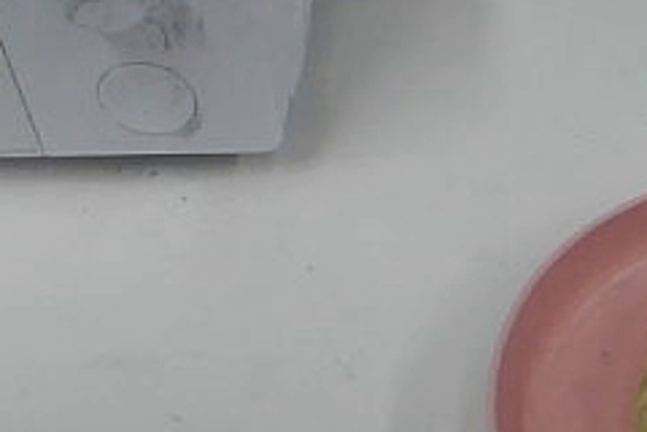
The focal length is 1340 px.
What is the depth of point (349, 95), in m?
0.57
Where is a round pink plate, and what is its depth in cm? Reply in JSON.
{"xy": [578, 333], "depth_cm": 47.0}
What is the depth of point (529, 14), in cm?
60.7
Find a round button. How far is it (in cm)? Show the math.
Pixel: (141, 95)
Edges: (101, 98), (195, 98)
Size in pixels = 195 - 101 = 94 px
Real size ≈ 3.5 cm
Distance from the camera = focal length × real size / size in pixels = 1340 × 3.5 / 94 = 49.9 cm
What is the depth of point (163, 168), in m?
0.55
